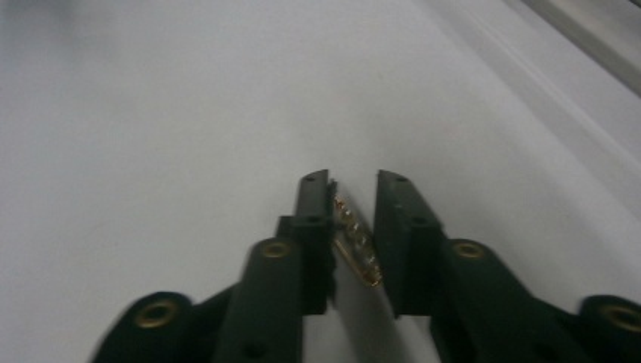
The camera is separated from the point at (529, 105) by 131mm.
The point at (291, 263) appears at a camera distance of 63mm.
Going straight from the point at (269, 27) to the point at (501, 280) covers 148mm.
